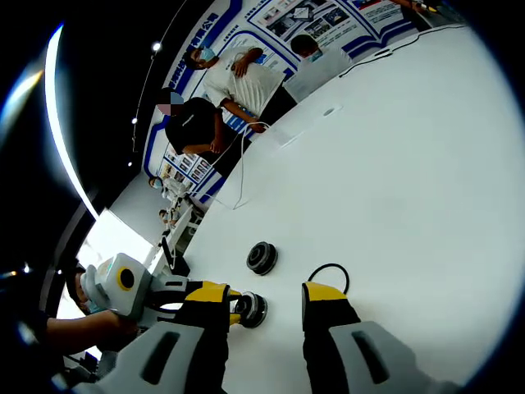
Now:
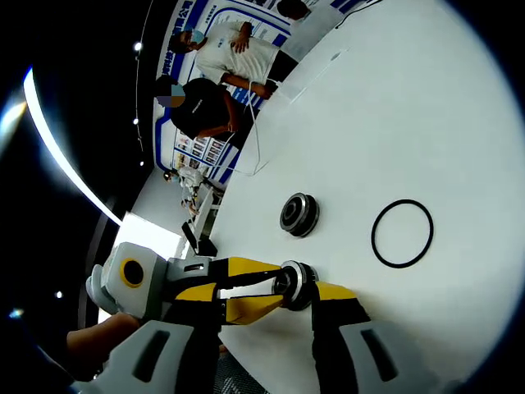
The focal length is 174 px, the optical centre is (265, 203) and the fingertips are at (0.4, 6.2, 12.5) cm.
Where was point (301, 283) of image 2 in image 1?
[253, 309]
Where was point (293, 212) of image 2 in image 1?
[257, 256]
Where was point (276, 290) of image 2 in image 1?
[235, 310]
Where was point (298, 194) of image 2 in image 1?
[262, 243]
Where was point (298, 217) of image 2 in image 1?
[259, 261]
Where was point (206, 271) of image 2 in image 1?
[184, 288]
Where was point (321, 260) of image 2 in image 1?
[272, 295]
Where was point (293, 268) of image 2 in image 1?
[249, 297]
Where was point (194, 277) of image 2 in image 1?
[174, 291]
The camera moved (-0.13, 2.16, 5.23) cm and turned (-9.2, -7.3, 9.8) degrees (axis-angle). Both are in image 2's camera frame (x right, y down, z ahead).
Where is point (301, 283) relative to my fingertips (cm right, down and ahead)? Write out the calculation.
Same point in image 1: (253, 309)
Lens distortion: too large to triangulate
Estimated depth ~ 11.6 cm
Right of the camera ~ 2.6 cm
Down from the camera ~ 5.8 cm
From the fingertips = (right, down, depth) - fingertips = (2.6, 5.8, 11.6) - (0.4, 6.2, 12.5) = (2.2, -0.4, -0.9) cm
Between the fingers? maybe
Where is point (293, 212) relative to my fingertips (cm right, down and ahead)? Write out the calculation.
Same point in image 1: (257, 256)
Lens distortion: too large to triangulate
Estimated depth ~ 16.4 cm
Right of the camera = (x - centre x) * depth / focal length = (293 - 265) * 16.4 / 174 = 2.6 cm
Down from the camera = (y - centre y) * depth / focal length = (212 - 203) * 16.4 / 174 = 0.8 cm
From the fingertips = (right, down, depth) - fingertips = (2.6, 0.8, 16.4) - (0.4, 6.2, 12.5) = (2.2, -5.4, 3.9) cm
Between the fingers? no
